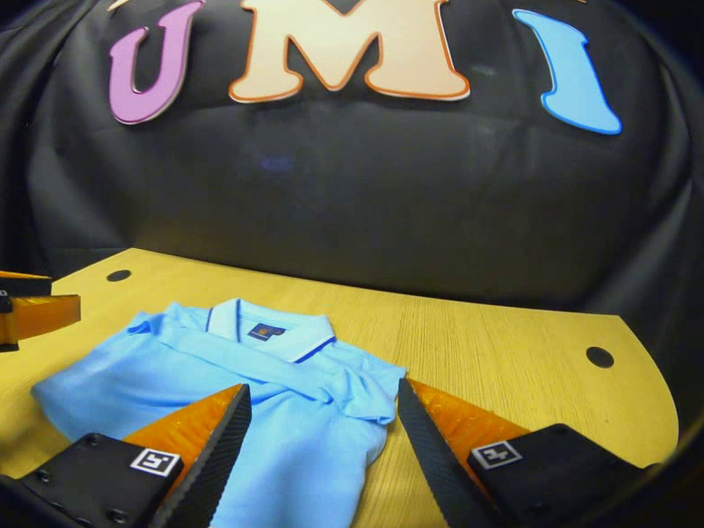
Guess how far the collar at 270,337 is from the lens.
~0.348 meters
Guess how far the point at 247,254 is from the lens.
~0.512 meters
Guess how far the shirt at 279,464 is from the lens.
~0.172 meters
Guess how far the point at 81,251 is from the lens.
~0.546 meters
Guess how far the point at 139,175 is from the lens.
~0.446 meters
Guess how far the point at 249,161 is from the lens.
~0.423 meters
